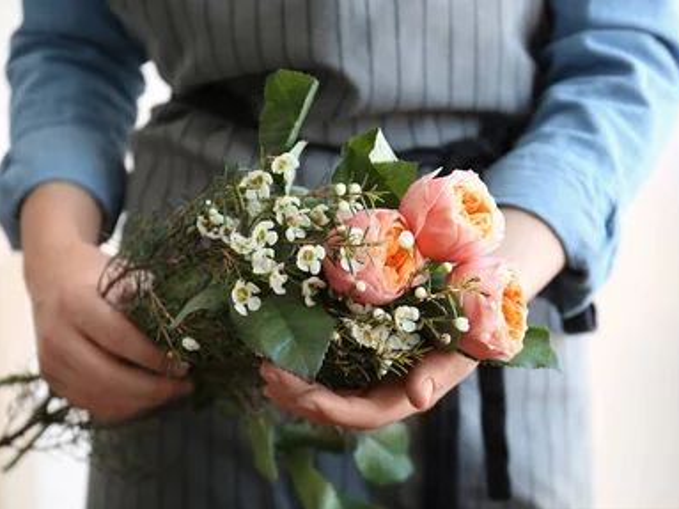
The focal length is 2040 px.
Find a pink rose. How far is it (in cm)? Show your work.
Position in the image: (452, 217)
Edges: (406, 192), (500, 242)
Apparent size = sqrt((500 - 406)^2 + (242 - 192)^2) = 106 px
Physical size ≈ 6.7 cm
Depth = focal length * physical size / apparent size = 2040 * 6.7 / 106 = 128.9 cm
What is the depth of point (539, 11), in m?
1.738
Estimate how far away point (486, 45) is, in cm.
169.1
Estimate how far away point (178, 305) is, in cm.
145.9
